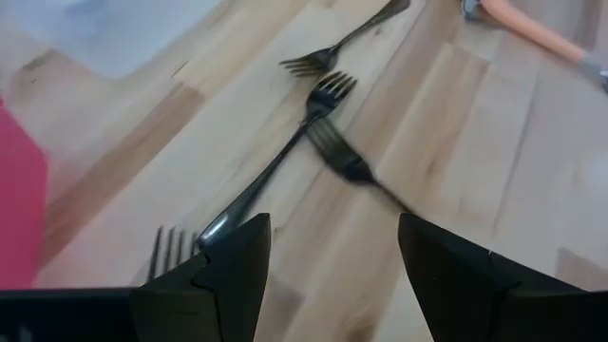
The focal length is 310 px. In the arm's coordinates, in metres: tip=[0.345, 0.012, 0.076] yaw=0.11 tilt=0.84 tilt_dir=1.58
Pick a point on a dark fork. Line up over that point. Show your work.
Dark fork: at (343, 158)
Where the gripper would land: (310, 271)
Gap right in the image ≈ 0.024 m
Gap up in the image ≈ 0.077 m
Image right, in the arm's axes = (cos(yaw), sin(yaw)) = (cos(0.11), sin(0.11)) = (0.994, 0.110)
Image up, in the arm's axes = (-sin(yaw), cos(yaw)) = (-0.110, 0.994)
Move = gap right × image right + gap up × image up = 0.024 × (0.994, 0.110) + 0.077 × (-0.110, 0.994) = (0.015, 0.079) m
Target = tip + move = (0.345, 0.012) + (0.015, 0.079) = (0.360, 0.091) m
Length of the move = √(0.015² + 0.079²) = 0.080 m
Already lined up (within 0.02 m)? 0.080 ≥ 0.02, so no
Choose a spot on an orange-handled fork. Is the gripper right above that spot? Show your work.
Orange-handled fork: at (590, 63)
Where the gripper would land: (310, 271)
Gap right in the image ≈ 0.271 m
Gap up in the image ≈ 0.195 m
Image right, in the arm's axes = (cos(yaw), sin(yaw)) = (cos(0.11), sin(0.11)) = (0.994, 0.110)
Image up, in the arm's axes = (-sin(yaw), cos(yaw)) = (-0.110, 0.994)
Move = gap right × image right + gap up × image up = 0.271 × (0.994, 0.110) + 0.195 × (-0.110, 0.994) = (0.248, 0.224) m
Target = tip + move = (0.345, 0.012) + (0.248, 0.224) = (0.593, 0.236) m
Length of the move = √(0.248² + 0.224²) = 0.334 m
Lined up (within 0.02 m)? 0.334 ≥ 0.02, so no
